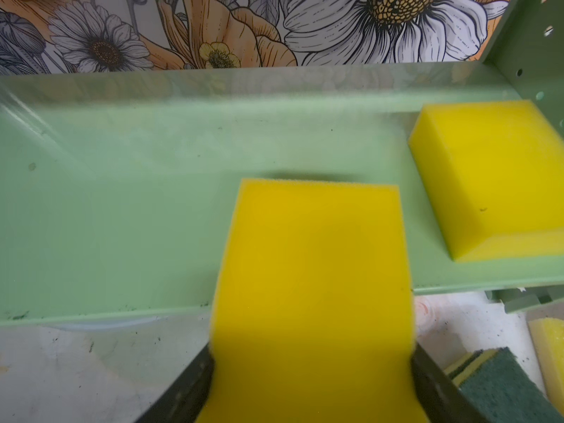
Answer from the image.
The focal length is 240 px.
Q1. Pushing the yellow sponge near (520, 200) from its left side in the image, would it travel toward the edge or the middle of the photo?
A1. The edge.

Q2. Scanning the photo from its right edge to its left, does the centre come before or after the green sponge near (489, 376)?
A2. After.

Q3. If someone wants to set a spoon beside the yellow sponge near (520, 200) on the side opposite the gripper, which side, right or left, in the camera's view should they use?
A3. Right.

Q4. Nudging the green sponge near (489, 376) sideways with fingers on its right side in the camera's view: toward the gripper or away from the gripper?
A4. Toward the gripper.

